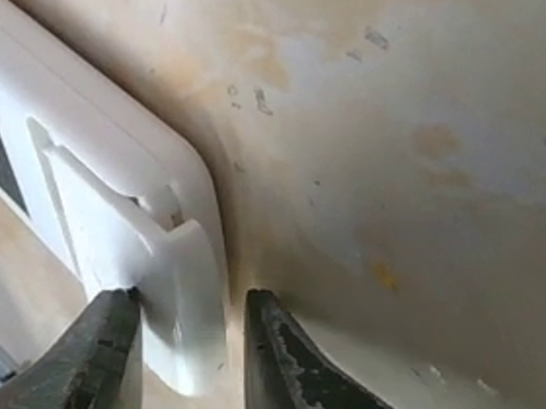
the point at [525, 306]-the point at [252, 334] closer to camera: The point at [525, 306].
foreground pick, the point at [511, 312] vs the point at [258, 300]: The point at [511, 312].
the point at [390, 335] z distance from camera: 5 inches.
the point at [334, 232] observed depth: 5 inches.
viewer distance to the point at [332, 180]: 4 inches.
